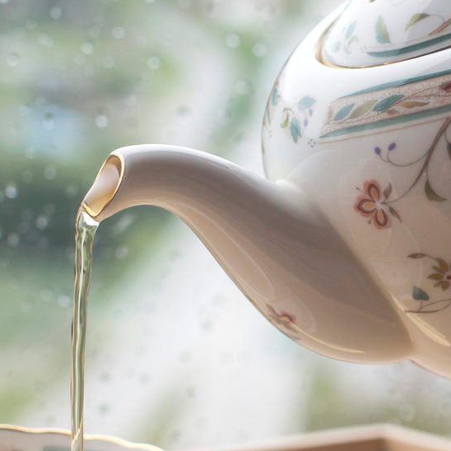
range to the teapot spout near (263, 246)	42.5 cm
